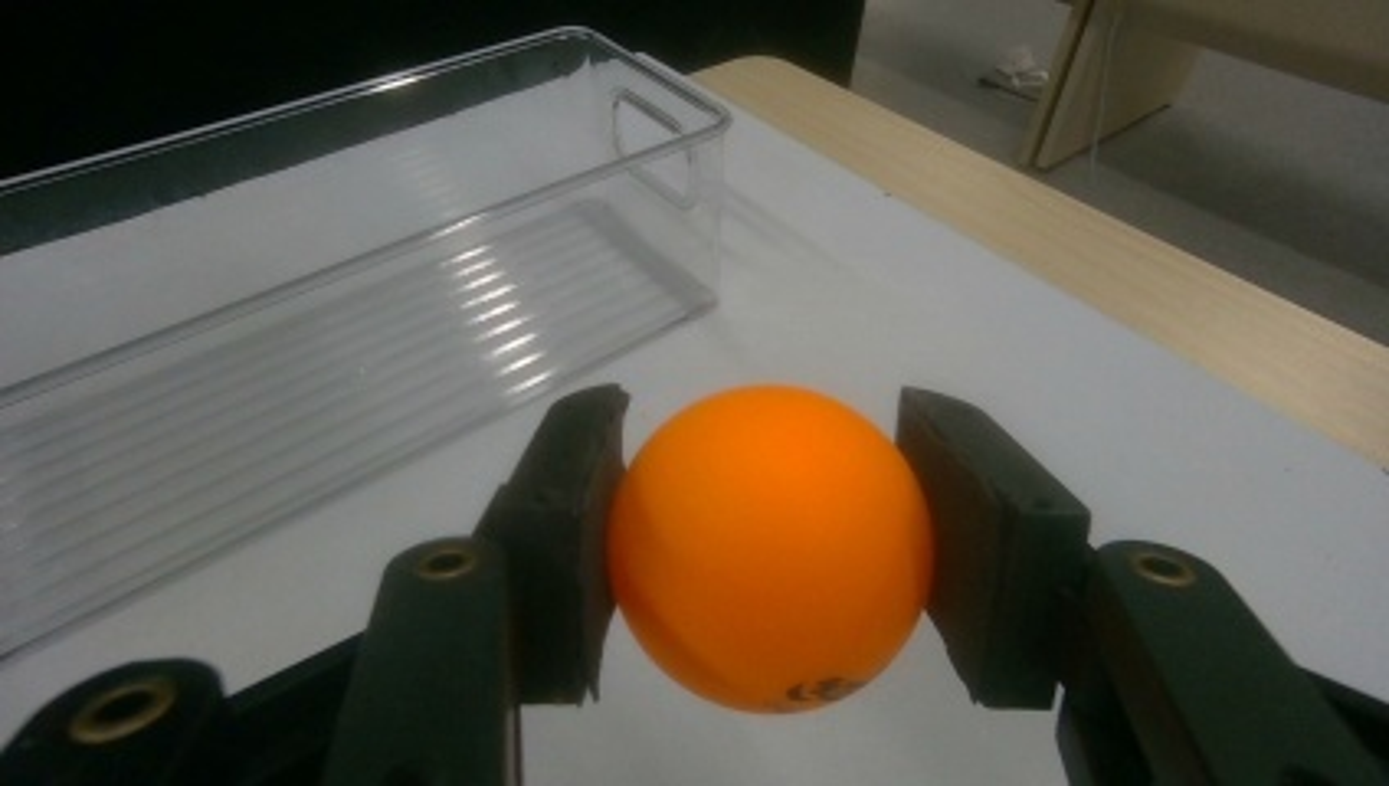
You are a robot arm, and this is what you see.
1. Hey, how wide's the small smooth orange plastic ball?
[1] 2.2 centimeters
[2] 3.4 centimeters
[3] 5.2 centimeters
2
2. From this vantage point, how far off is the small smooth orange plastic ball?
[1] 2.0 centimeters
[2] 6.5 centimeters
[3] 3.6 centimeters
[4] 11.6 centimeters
2
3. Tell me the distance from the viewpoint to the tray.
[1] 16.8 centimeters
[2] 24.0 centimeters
1
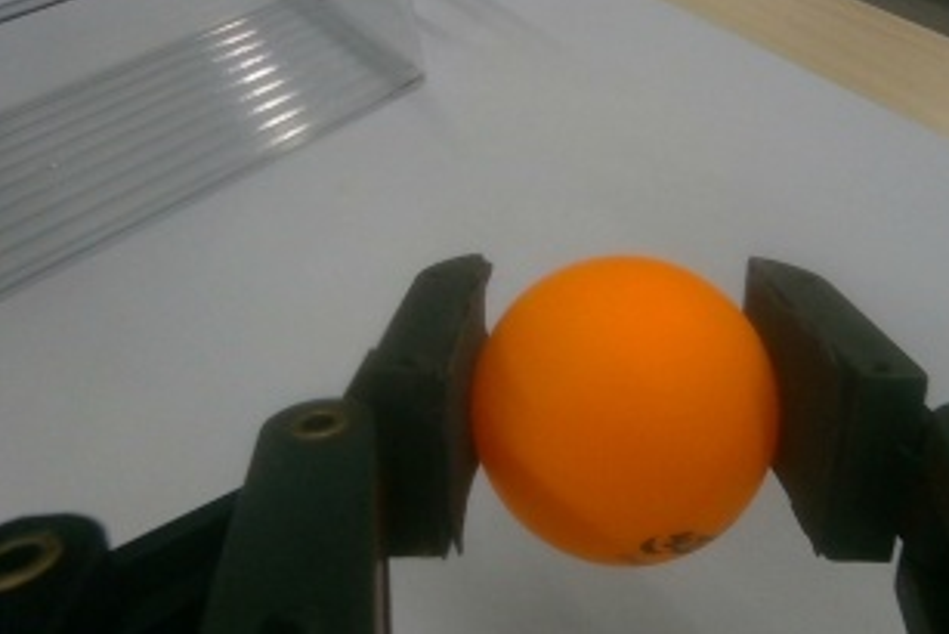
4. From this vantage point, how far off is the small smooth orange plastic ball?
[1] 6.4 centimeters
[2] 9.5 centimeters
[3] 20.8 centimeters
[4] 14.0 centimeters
1
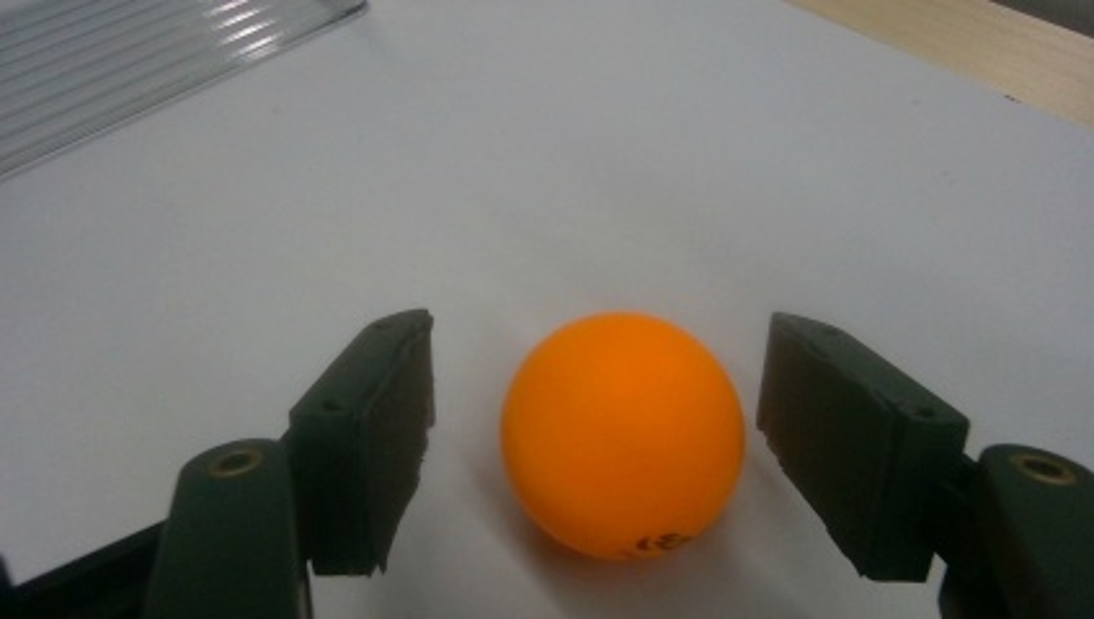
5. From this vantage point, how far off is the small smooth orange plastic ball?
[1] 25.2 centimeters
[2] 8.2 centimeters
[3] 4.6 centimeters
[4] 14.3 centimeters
2
